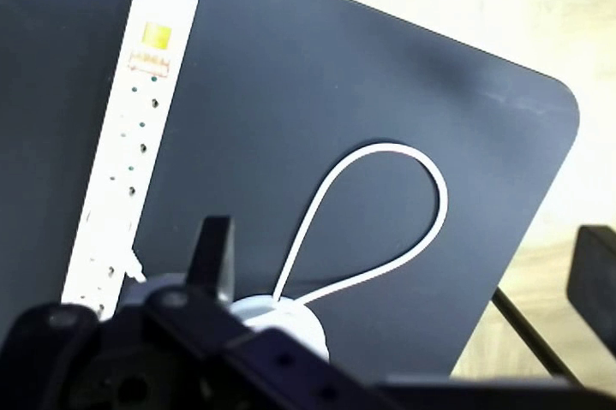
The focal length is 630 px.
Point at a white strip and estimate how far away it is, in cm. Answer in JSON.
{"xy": [120, 145], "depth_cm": 55.0}
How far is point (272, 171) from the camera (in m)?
0.606
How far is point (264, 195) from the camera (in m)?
0.615
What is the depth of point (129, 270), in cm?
56.1
